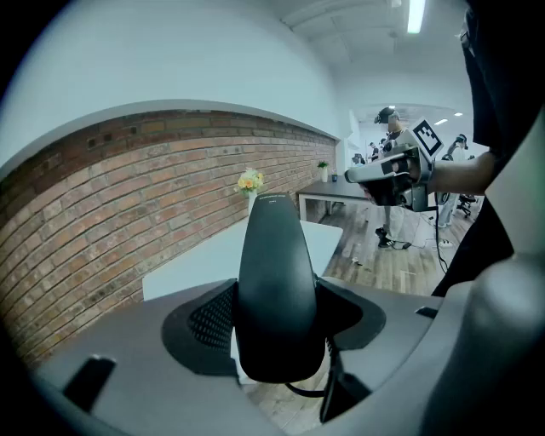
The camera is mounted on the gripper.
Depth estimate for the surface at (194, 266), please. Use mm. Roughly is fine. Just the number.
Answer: 487
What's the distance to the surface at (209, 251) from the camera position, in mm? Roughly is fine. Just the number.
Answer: 580
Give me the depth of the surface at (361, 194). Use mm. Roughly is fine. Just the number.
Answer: 1004
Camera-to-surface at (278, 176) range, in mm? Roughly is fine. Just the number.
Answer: 1070
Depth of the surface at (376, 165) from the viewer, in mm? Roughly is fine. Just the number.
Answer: 163
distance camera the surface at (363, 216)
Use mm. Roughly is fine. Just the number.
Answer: 2068
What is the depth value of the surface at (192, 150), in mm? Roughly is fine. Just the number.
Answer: 534
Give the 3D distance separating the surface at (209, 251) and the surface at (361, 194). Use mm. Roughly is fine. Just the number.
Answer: 1234
